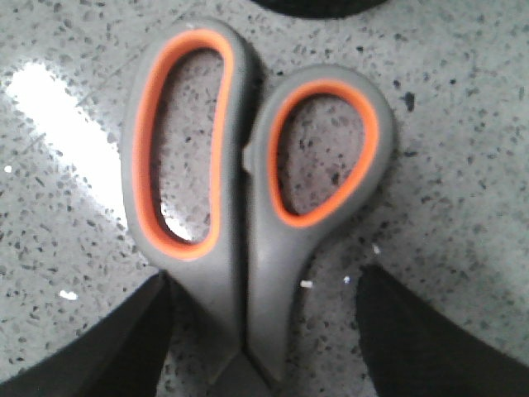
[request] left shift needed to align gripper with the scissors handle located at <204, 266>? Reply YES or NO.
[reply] YES
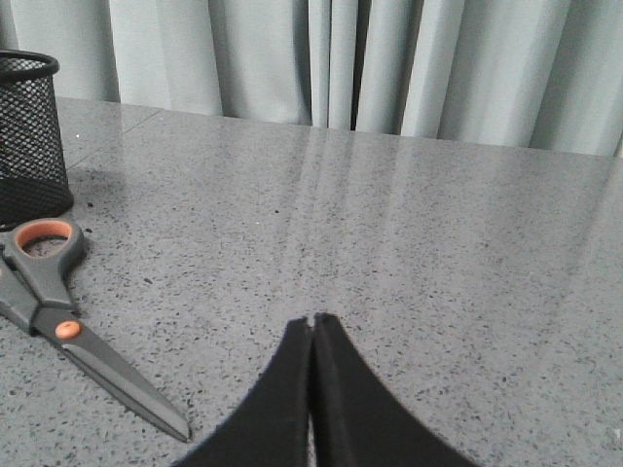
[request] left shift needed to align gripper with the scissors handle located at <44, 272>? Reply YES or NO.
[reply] YES
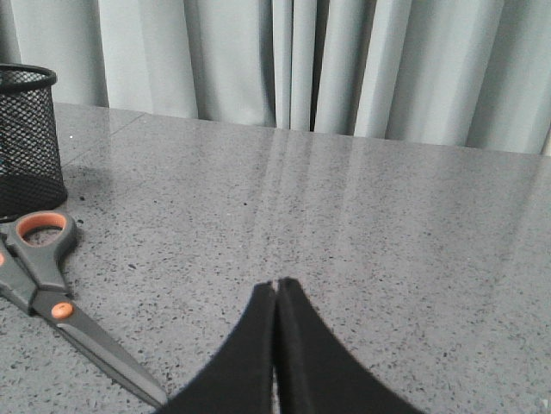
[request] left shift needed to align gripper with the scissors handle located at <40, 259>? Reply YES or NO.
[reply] YES
